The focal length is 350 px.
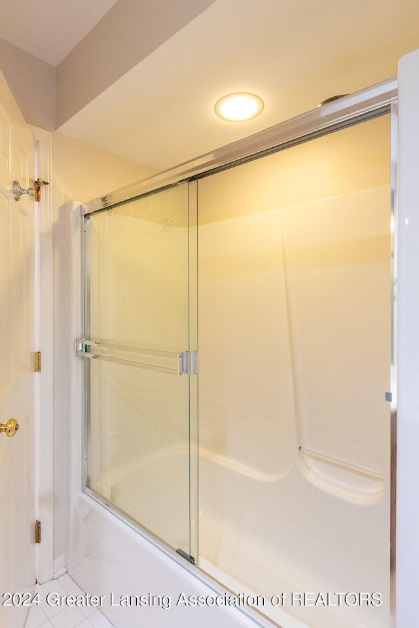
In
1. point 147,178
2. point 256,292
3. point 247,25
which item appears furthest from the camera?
point 256,292

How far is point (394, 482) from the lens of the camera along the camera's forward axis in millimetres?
744

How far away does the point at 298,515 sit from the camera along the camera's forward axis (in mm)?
1690

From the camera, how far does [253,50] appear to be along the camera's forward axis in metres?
1.16

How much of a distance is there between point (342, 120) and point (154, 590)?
160cm

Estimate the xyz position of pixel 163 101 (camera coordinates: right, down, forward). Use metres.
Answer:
(-0.19, -0.89, 1.46)

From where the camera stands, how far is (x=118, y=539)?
141 centimetres

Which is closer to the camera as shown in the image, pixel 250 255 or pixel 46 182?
pixel 46 182

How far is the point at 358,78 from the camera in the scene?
4.44ft

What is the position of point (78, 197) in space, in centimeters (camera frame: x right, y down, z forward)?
(-67, -59, 178)

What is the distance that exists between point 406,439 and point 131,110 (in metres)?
1.59

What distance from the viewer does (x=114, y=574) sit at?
4.67 feet

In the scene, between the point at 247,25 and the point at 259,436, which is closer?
the point at 247,25

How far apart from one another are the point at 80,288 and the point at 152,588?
1.27 metres

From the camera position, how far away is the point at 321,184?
5.60 ft

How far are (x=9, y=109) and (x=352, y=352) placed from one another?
1.64 metres

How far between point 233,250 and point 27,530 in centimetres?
168

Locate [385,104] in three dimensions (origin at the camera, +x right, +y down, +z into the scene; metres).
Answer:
(0.39, -0.46, 0.77)

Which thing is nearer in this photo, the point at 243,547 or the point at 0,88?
the point at 0,88

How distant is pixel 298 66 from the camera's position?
126 cm

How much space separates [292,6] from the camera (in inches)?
39.1

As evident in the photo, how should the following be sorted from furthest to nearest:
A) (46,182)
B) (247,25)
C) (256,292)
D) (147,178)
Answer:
(256,292), (46,182), (147,178), (247,25)

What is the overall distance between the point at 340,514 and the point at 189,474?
0.77 m
